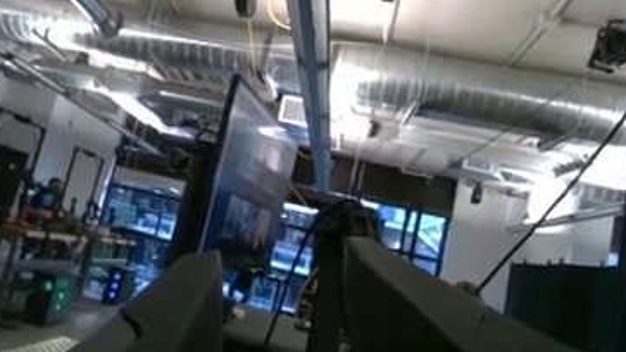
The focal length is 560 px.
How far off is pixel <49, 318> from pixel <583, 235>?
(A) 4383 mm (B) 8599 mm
(A) 4383 mm
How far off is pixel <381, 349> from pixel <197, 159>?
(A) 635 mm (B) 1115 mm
(B) 1115 mm
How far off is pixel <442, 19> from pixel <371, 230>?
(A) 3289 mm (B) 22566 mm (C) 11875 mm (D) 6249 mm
(A) 3289 mm
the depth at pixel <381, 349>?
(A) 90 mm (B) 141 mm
(A) 90 mm
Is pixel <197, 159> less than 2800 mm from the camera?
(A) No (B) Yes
(B) Yes
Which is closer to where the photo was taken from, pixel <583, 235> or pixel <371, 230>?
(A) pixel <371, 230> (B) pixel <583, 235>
(A) pixel <371, 230>
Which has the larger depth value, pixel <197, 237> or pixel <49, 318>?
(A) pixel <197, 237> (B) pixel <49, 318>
(B) pixel <49, 318>
